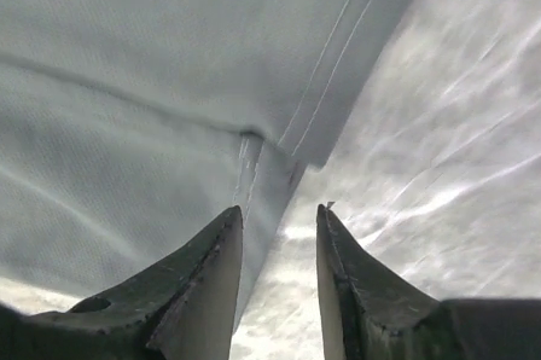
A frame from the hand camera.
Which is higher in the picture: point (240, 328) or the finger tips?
The finger tips
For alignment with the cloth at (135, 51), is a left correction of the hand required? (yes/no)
Yes
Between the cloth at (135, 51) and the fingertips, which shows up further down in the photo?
The fingertips
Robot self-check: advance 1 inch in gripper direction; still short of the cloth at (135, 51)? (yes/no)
Yes
